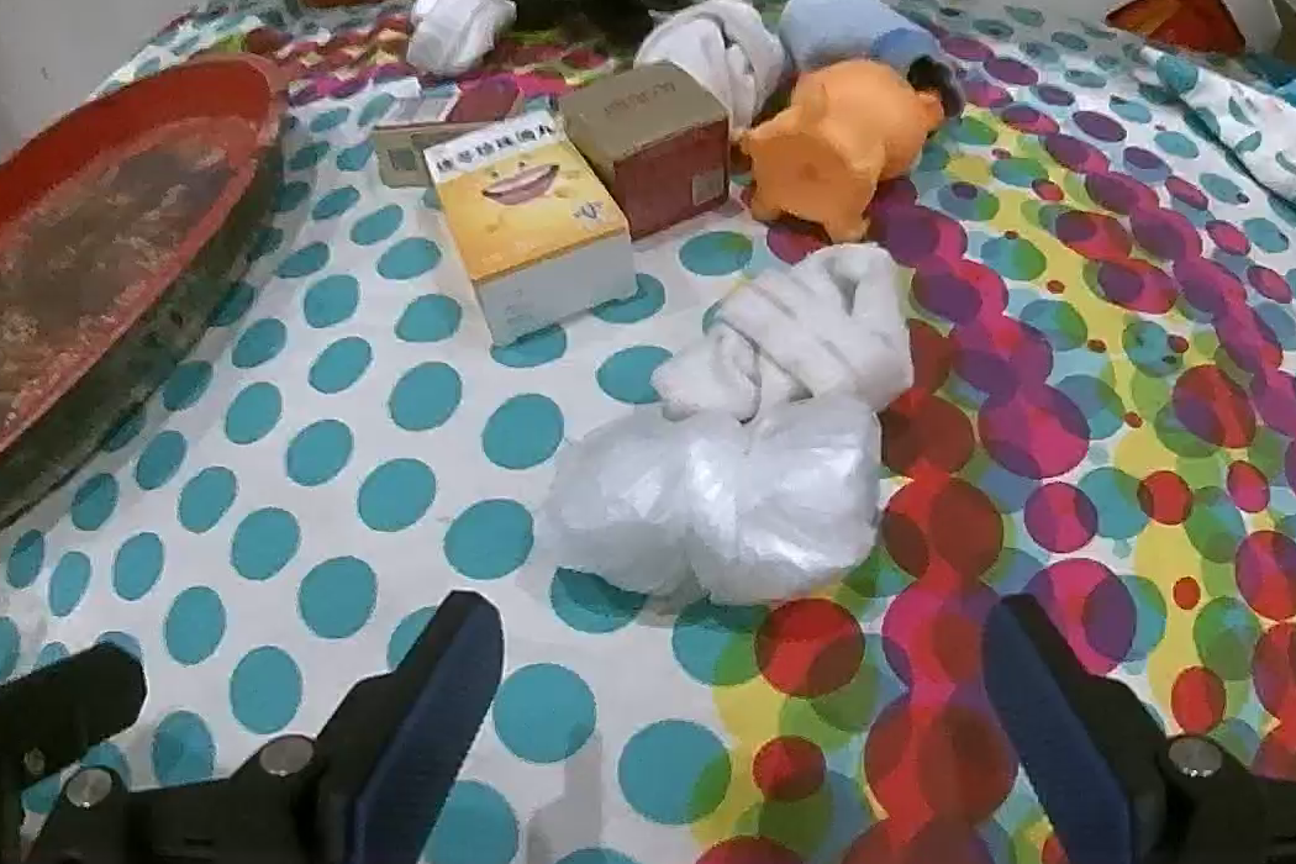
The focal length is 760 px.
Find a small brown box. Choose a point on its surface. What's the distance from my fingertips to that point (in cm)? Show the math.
Where the fingertips would meet: at (744, 600), depth: about 12.9 cm
Small brown box: at (652, 131), depth: about 23.3 cm
Forward = object depth - fingertip depth = 23.3 - 12.9 = 10.4 cm
Right of the fingertips: about -2.9 cm
Down from the fingertips: about -12.0 cm
Distance = sqrt(forward^2 + right^2 + down^2) = sqrt(10.4^2 + (-2.9)^2 + (-12.0)^2) = 16.1 cm
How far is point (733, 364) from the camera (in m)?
0.19
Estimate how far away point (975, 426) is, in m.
0.21
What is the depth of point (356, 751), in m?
0.07
